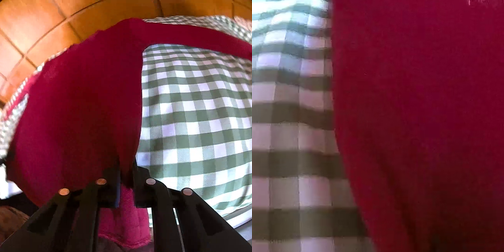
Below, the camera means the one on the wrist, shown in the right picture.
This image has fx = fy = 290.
Operator: Depth to the surface at x=419, y=223, please. (in inches)
Robot: Approximately 4.6 in
Operator: Could you figure out which of the surface at x=318, y=3 and the surface at x=498, y=174 is farther away?
Robot: The surface at x=318, y=3
Operator: Could you tell me how far apart the surface at x=318, y=3 and the surface at x=427, y=214 really are (inches)?
Robot: Approximately 7.8 in
Operator: What's the straight distance from the surface at x=498, y=174 over to the surface at x=494, y=250 (inches)?
Robot: Approximately 1.7 in
Operator: The surface at x=494, y=250 — depth (inches)?
Robot: Approximately 4.8 in
